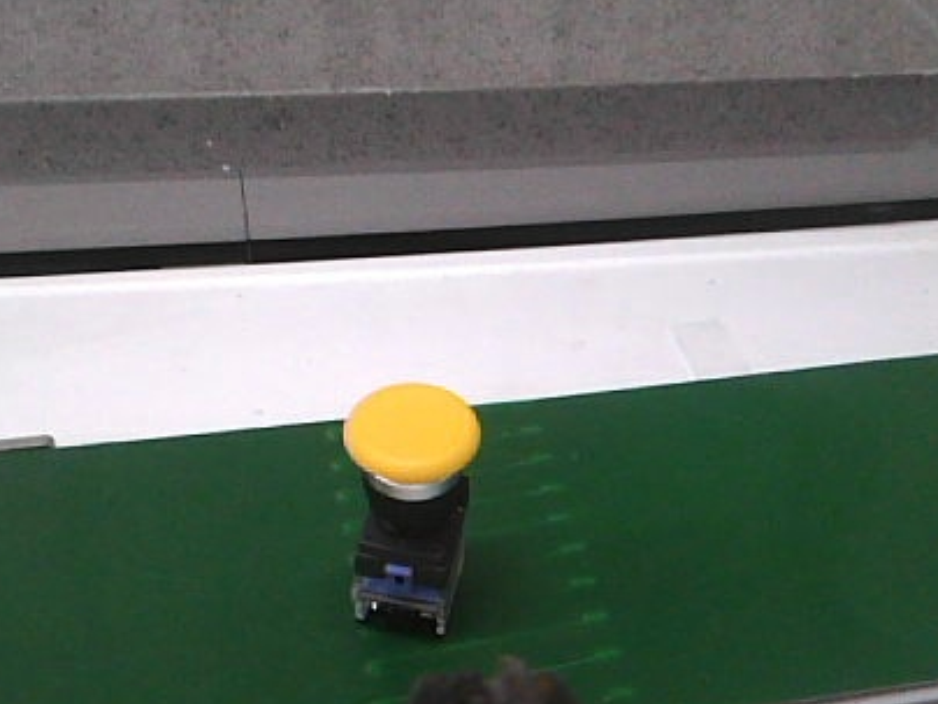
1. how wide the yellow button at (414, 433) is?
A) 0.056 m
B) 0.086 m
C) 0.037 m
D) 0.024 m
C
